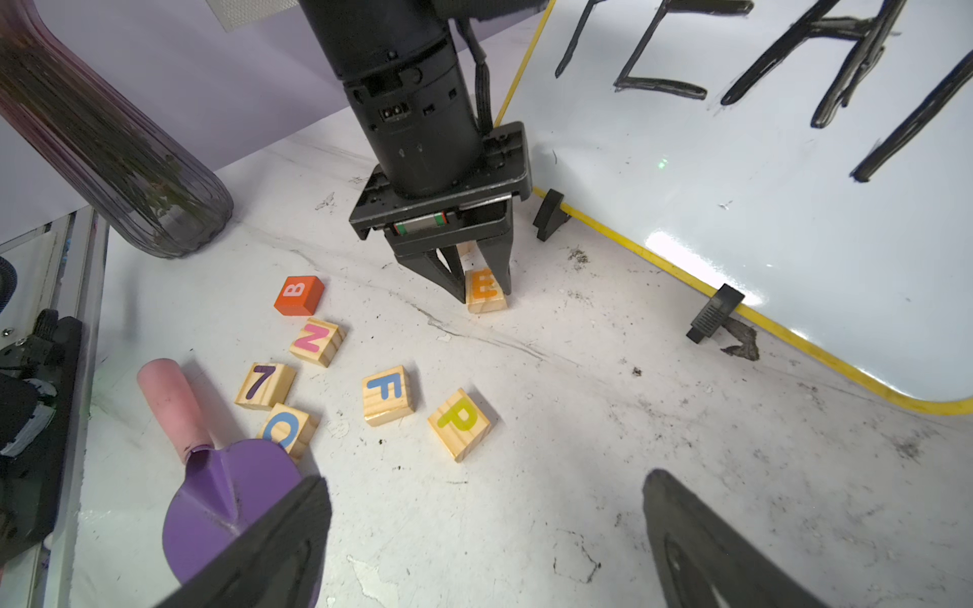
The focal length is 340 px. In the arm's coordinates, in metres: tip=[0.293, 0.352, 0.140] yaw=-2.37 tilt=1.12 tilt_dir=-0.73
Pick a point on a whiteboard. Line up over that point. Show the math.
Whiteboard: pixel (738, 183)
Where the gripper would land: (511, 535)
Gap right in the picture ~ 0.156 m
Gap up in the picture ~ 0.168 m
Picture right, in the arm's axes = (cos(yaw), sin(yaw)) = (cos(-2.37), sin(-2.37)) = (-0.717, -0.697)
Picture up, in the arm's axes = (-sin(yaw), cos(yaw)) = (0.697, -0.717)
Move = gap right * picture right + gap up * picture up = 0.156 * (-0.717, -0.697) + 0.168 * (0.697, -0.717) = (0.005, -0.229) m
New position = tip + move = (0.293, 0.352) + (0.005, -0.229) = (0.298, 0.123) m
Length of the move = sqrt(0.005**2 + (-0.229)**2) = 0.229 m
Lined up already (within 0.02 m)? 0.229 >= 0.02, so no
